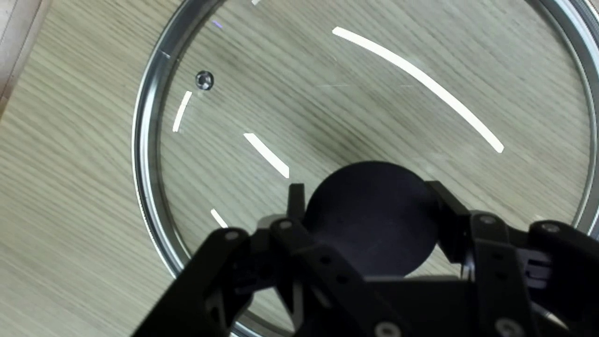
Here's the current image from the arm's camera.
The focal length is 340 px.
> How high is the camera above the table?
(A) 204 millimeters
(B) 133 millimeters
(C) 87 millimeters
(A) 204 millimeters
